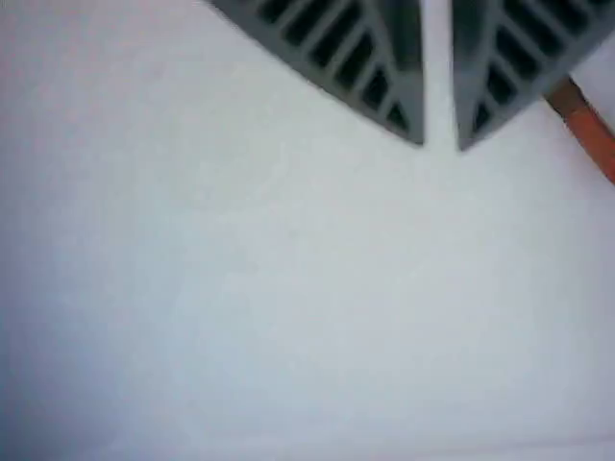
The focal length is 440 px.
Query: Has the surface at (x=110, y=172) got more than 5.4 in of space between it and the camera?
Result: Yes
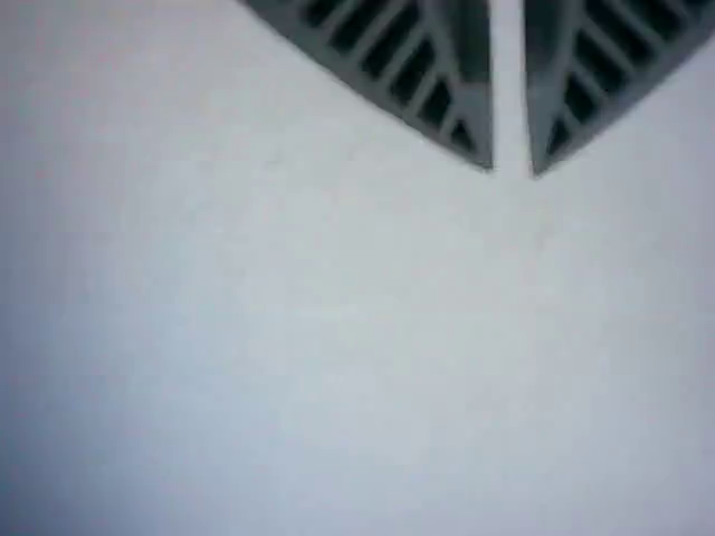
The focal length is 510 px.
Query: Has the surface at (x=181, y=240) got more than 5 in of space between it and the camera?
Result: Yes
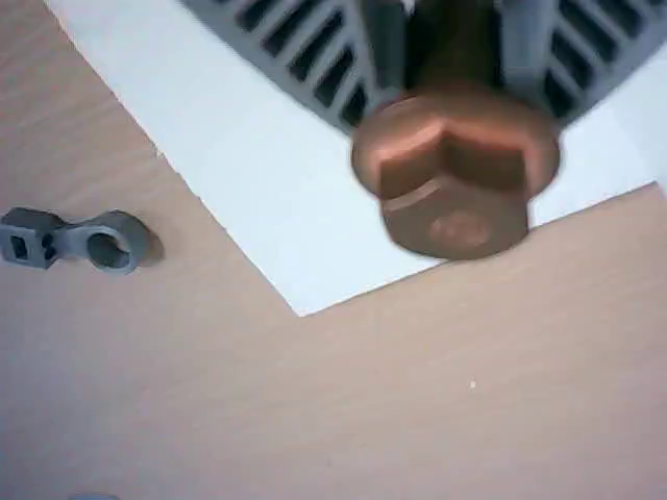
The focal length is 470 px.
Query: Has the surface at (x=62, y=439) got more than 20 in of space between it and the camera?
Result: No
